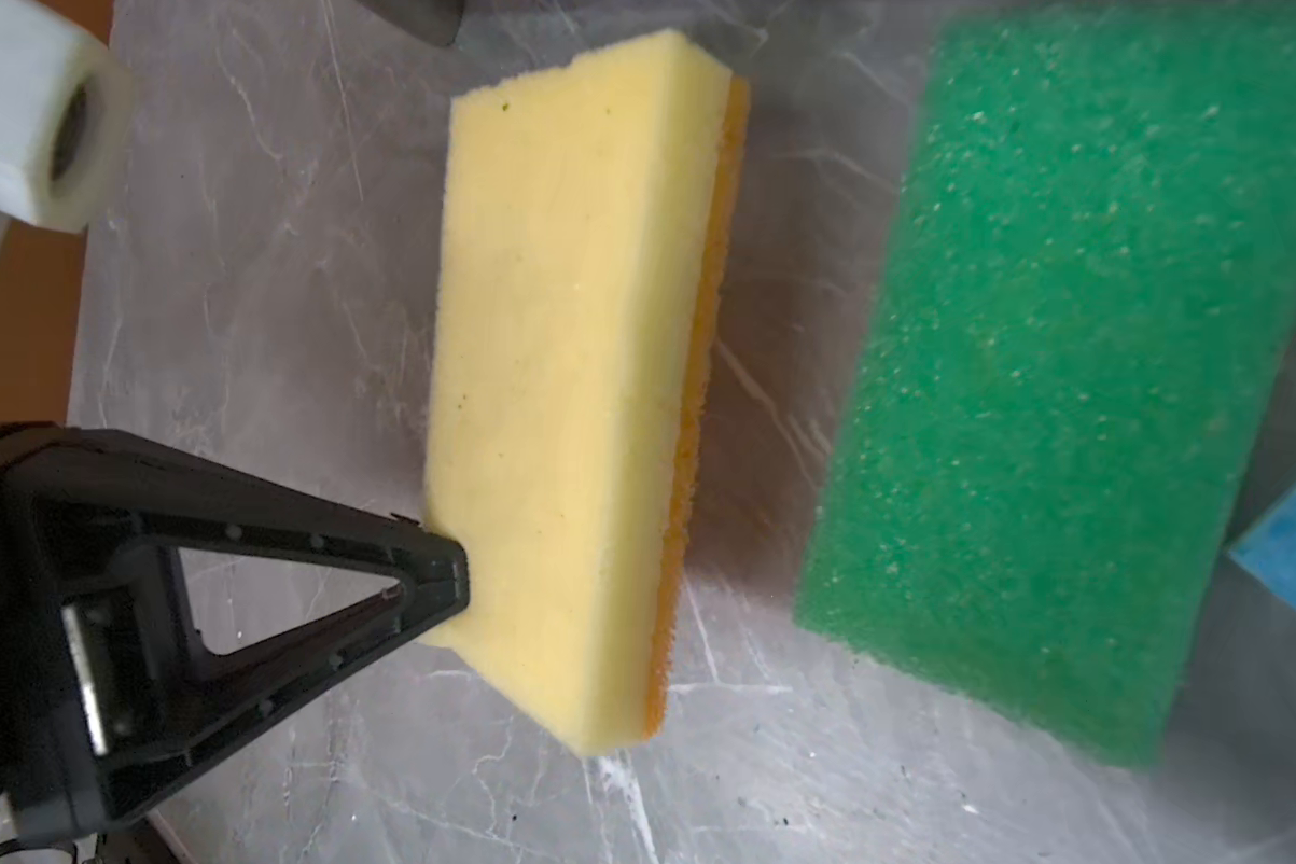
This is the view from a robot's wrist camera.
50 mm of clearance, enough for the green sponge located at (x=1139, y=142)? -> No.
